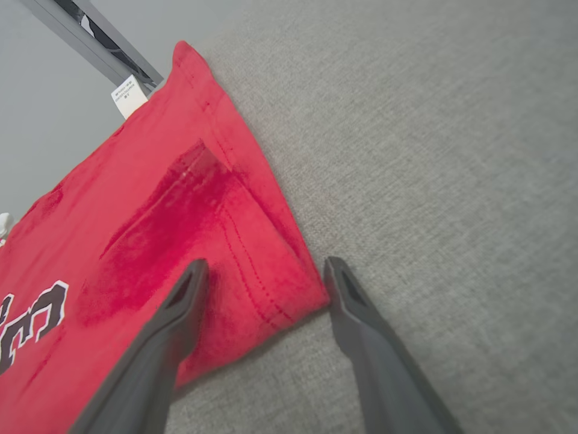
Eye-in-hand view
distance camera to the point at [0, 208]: 0.564m
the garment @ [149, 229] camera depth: 0.116m
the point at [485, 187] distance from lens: 0.088m
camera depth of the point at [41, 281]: 0.183m
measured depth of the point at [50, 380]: 0.125m
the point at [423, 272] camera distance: 0.083m
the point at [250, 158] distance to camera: 0.132m
